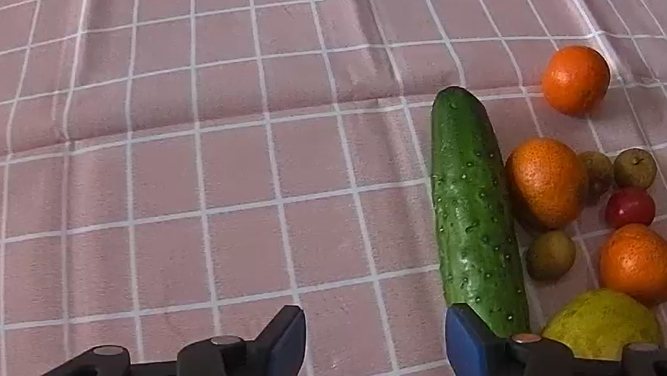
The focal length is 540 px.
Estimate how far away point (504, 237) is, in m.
0.239
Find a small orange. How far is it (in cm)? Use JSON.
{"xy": [578, 76], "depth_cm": 28.4}
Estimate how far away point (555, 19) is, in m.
0.354
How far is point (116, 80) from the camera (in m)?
0.284
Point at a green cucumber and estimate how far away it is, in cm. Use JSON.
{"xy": [481, 272], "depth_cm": 22.8}
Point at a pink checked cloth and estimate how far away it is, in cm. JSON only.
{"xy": [129, 99], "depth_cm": 27.8}
